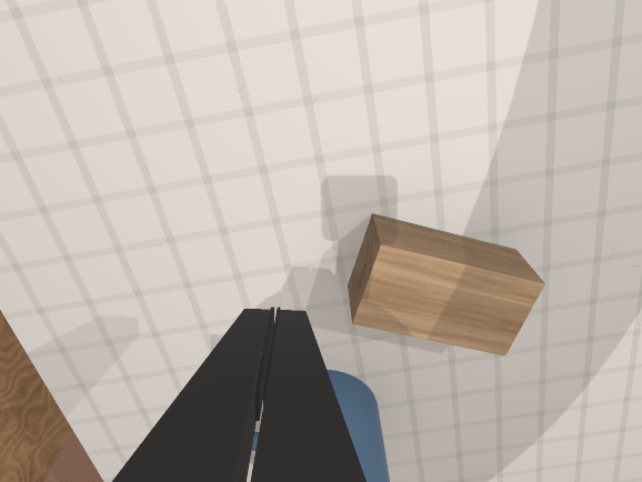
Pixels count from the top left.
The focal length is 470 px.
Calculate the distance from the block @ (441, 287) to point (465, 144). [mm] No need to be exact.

64

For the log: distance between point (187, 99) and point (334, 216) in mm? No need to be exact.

81

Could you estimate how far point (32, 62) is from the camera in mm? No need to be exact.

191

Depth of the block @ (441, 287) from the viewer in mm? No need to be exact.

201

